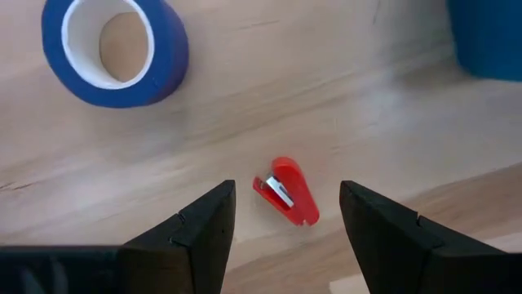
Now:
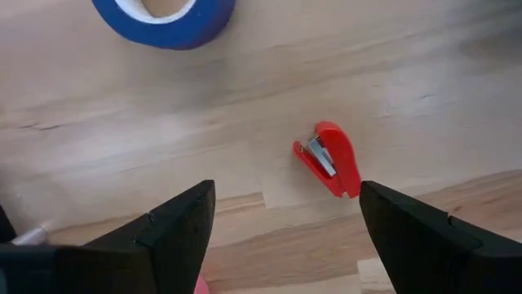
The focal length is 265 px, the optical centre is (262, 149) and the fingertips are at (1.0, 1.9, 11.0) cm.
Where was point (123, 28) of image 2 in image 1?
[87, 95]
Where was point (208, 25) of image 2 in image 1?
[164, 85]
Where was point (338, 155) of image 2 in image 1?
[293, 188]
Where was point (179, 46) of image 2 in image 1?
[140, 104]
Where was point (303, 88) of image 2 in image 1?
[258, 129]
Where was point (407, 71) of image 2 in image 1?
[350, 105]
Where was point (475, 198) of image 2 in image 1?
[426, 209]
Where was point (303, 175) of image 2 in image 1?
[265, 209]
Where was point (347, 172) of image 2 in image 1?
[304, 202]
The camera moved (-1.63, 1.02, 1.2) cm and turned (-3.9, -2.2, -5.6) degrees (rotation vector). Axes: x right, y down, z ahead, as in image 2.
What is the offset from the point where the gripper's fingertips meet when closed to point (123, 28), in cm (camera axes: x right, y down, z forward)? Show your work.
In image 1: (87, 95)
Lens distortion: small
With the camera's turn undone = (87, 95) rotated by (3.9, 2.2, 5.6) degrees = (105, 61)
Shift in y = 61 - 28 = 33 px
Pixels from centre = 61 - 149 = -88 px
Depth = (focal length · move down - pixels from centre · move ahead) / shift = (265 · 1.02 - (-88) · 1.2) / 33 = (270.3 - (-105.6)) / 33 = 375.9 / 33 = 11.4 cm
Right of the camera ≈ -6.1 cm
Down from the camera ≈ -5.3 cm
From the fingertips = (right, down, depth) - fingertips = (-6.1, -5.3, 11.4) - (1.0, 1.9, 11.0) = (-7.1, -7.2, 0.4) cm
Between the fingers? no
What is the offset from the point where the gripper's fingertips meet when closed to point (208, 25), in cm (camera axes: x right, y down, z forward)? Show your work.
In image 1: (164, 85)
Lens distortion: small
With the camera's turn undone = (164, 85) rotated by (3.9, 2.2, 5.6) degrees = (181, 58)
Shift in y = 58 - 25 = 33 px
Pixels from centre = 58 - 149 = -91 px
Depth = (focal length · move down - pixels from centre · move ahead) / shift = (265 · 1.02 - (-91) · 1.2) / 33 = (270.3 - (-109.2)) / 33 = 379.5 / 33 = 11.5 cm
Right of the camera = (x - centre x) · depth / focal length = (208 - 262) · 11.5 / 265 = -2.3 cm
Down from the camera = (y - centre y) · depth / focal length = (25 - 149) · 11.5 / 265 = -5.4 cm
From the fingertips = (right, down, depth) - fingertips = (-2.3, -5.4, 11.5) - (1.0, 1.9, 11.0) = (-3.3, -7.3, 0.5) cm
Between the fingers? no
